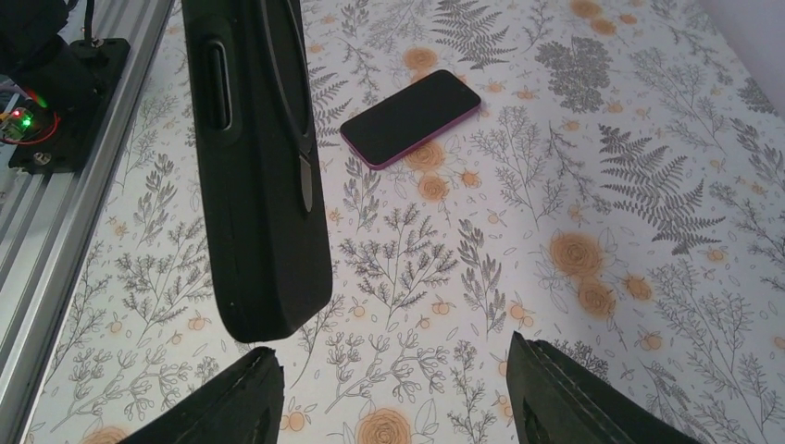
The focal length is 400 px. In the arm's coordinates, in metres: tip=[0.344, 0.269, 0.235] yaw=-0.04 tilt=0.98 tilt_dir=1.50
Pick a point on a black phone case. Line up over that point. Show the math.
Black phone case: pixel (259, 166)
Spot straight below the gripper: (391, 428)
Error right in the picture ~ -0.029 m
Error up in the picture ~ 0.030 m
Picture right, in the arm's axes = (cos(yaw), sin(yaw)) = (cos(-0.04), sin(-0.04)) = (0.999, -0.040)
Picture up, in the arm's axes = (-sin(yaw), cos(yaw)) = (0.040, 0.999)
Move = error right * picture right + error up * picture up = -0.029 * (0.999, -0.040) + 0.030 * (0.040, 0.999) = (-0.028, 0.031) m
Target = tip + move = (0.344, 0.269) + (-0.028, 0.031) = (0.316, 0.300) m
Length of the move = sqrt((-0.028)**2 + 0.031**2) = 0.042 m
Already lined up (within 0.02 m)? 0.042 >= 0.02, so no
